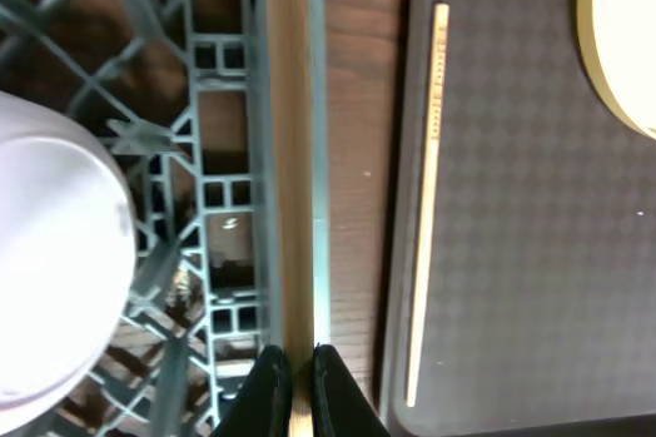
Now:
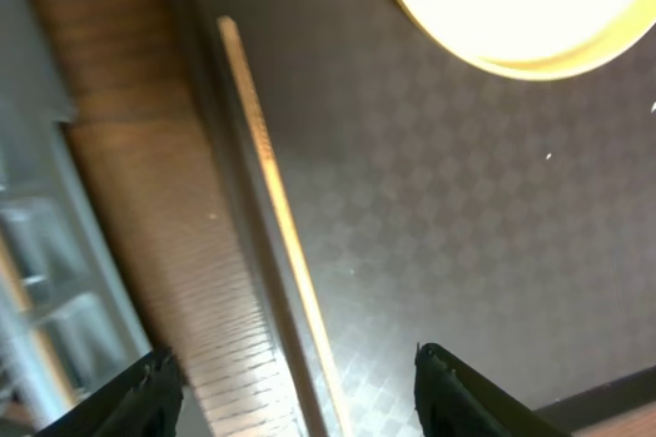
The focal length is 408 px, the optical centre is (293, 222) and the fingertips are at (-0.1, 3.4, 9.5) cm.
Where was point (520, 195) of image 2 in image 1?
[607, 239]
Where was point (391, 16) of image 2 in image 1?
[567, 53]
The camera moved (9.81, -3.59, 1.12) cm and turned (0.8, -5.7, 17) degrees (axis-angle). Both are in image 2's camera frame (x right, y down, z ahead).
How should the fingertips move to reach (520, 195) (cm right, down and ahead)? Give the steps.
Same point in image 1: (607, 239)
Lens distortion: small
Without the rotation = (607, 239) rotated by (-0.8, 5.7, -17) degrees = (667, 139)
Shift in x = 667 - 520 = 147 px
Pixels from centre = 667 - 293 = 374 px
Depth = (focal length * move right - pixels from centre * move ahead) / shift = (408 * 9.81 - 374 * 1.12) / 147 = (4002.48 - 418.88) / 147 = 3583.6 / 147 = 24.4 cm
Right of the camera = (x - centre x) * depth / focal length = (520 - 293) * 24.4 / 408 = 13.6 cm
Down from the camera = (y - centre y) * depth / focal length = (195 - 222) * 24.4 / 408 = -1.6 cm
From the fingertips = (right, down, depth) - fingertips = (13.6, -1.6, 24.4) - (-0.1, 3.4, 9.5) = (13.7, -5.0, 14.9) cm
Between the fingers? no
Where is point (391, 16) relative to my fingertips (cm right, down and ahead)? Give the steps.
Same point in image 1: (567, 53)
Lens distortion: small
Without the rotation = (567, 53) rotated by (-0.8, 5.7, -17) degrees = (561, -35)
Shift in x = 561 - 391 = 170 px
Pixels from centre = 561 - 293 = 268 px
Depth = (focal length * move right - pixels from centre * move ahead) / shift = (408 * 9.81 - 268 * 1.12) / 170 = (4002.48 - 300.16) / 170 = 3702.32 / 170 = 21.8 cm
Right of the camera = (x - centre x) * depth / focal length = (391 - 293) * 21.8 / 408 = 5.2 cm
Down from the camera = (y - centre y) * depth / focal length = (16 - 222) * 21.8 / 408 = -11.0 cm
From the fingertips = (right, down, depth) - fingertips = (5.2, -11.0, 21.8) - (-0.1, 3.4, 9.5) = (5.3, -14.4, 12.3) cm
Between the fingers? no
